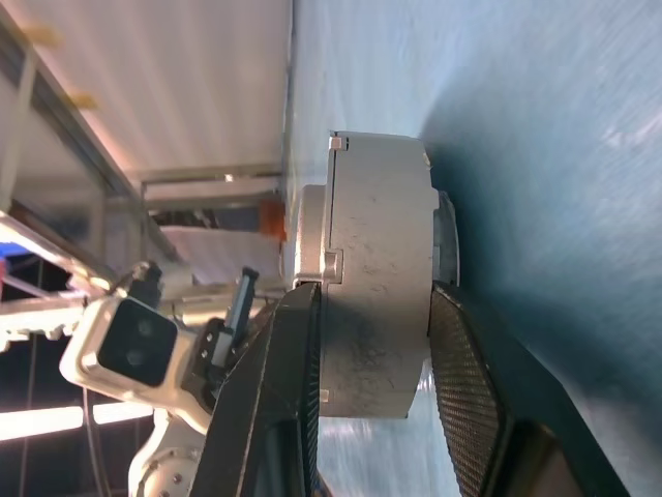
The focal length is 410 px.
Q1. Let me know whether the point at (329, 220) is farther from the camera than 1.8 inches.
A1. yes

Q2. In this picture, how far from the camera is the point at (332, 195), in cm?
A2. 9.9 centimeters

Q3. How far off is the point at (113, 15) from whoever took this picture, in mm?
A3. 574 millimeters

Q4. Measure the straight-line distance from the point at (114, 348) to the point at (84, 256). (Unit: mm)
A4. 652 millimeters

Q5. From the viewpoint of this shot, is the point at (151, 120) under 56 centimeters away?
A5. no

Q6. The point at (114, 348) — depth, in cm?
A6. 22.6 centimeters

